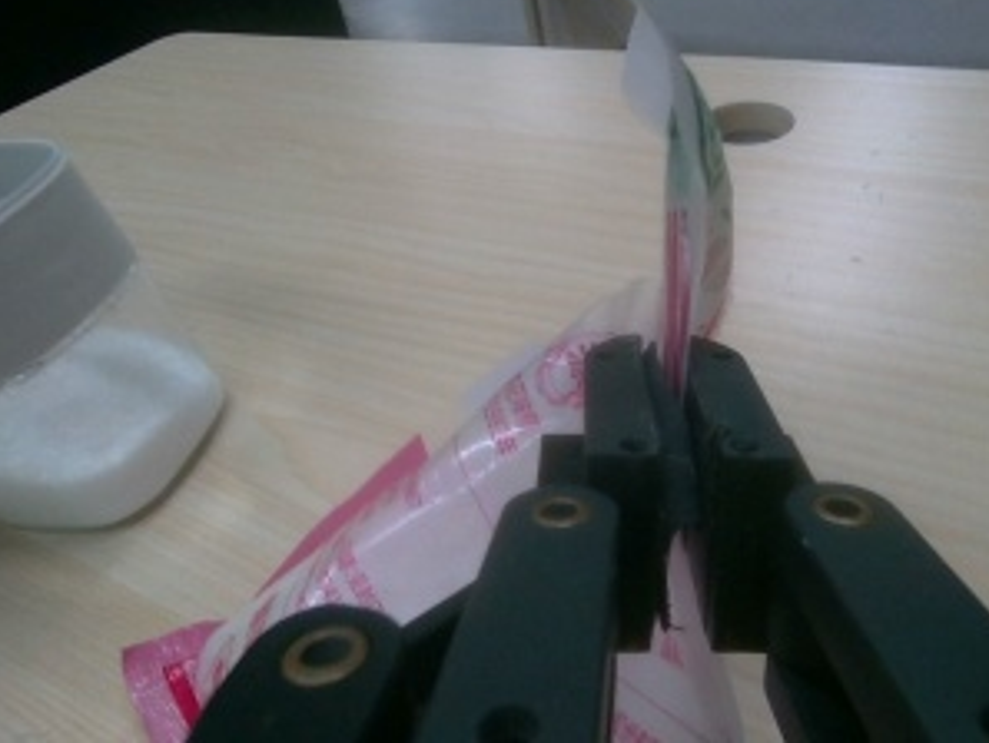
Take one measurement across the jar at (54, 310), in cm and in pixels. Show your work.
Actual size: about 11.9 cm
Edge pixels: (54, 147), (54, 525)
Size in pixels = 525 - 147 = 378 px
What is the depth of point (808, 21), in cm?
205.2
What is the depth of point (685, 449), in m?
0.09
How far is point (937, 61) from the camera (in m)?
1.80
